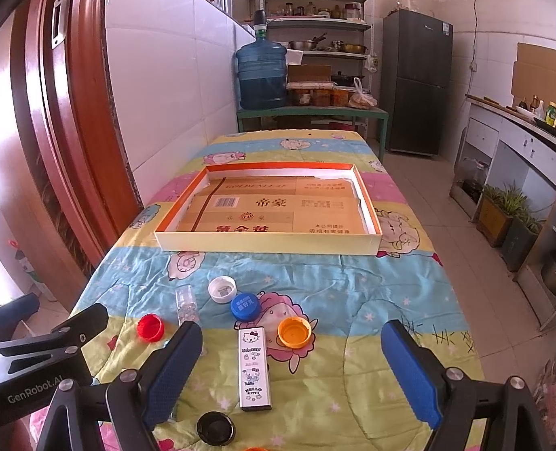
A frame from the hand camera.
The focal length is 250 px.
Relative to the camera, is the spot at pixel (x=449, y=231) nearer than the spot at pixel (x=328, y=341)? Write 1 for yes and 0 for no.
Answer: 0
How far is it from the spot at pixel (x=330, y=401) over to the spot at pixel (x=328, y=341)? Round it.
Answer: 2 inches
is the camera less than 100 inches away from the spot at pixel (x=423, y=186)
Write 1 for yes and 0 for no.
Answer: 1
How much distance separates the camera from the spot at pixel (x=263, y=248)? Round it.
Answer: 12 inches
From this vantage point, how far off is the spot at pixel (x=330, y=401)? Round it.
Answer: 6 inches
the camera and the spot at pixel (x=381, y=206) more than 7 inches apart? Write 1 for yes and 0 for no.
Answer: 1
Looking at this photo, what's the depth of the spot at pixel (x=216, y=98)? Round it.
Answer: 35 inches
